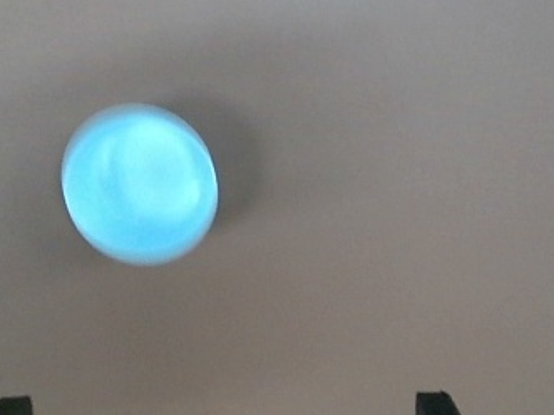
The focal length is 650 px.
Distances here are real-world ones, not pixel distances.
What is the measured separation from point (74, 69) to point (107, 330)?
0.768 ft

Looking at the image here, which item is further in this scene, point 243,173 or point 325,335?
point 325,335

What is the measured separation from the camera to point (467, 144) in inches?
21.40

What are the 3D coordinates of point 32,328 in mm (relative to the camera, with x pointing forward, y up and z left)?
(587, -109, 221)

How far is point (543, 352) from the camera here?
604mm

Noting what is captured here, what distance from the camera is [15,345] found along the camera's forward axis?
592mm

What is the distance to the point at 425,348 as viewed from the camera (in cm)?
60.1

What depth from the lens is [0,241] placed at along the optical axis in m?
0.56

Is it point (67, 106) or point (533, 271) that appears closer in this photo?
point (67, 106)

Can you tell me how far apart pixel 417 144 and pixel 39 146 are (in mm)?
317

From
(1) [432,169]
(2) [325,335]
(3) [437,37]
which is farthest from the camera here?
(2) [325,335]

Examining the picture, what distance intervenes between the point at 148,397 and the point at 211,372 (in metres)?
0.07

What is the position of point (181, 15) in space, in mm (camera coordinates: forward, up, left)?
(507, 153, 76)

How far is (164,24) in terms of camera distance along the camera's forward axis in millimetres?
509

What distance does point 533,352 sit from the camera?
604mm

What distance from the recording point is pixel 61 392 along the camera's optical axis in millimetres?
607

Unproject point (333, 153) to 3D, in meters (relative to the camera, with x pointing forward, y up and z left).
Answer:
(0.544, 0.046, -0.048)

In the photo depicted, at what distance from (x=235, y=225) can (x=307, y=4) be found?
0.637 feet

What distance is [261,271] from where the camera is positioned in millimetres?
575

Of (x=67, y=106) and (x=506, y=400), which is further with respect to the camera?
(x=506, y=400)

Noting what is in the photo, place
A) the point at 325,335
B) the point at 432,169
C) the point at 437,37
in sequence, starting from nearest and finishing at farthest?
the point at 437,37
the point at 432,169
the point at 325,335

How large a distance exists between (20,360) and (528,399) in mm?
472

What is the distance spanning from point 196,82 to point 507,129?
0.26 metres
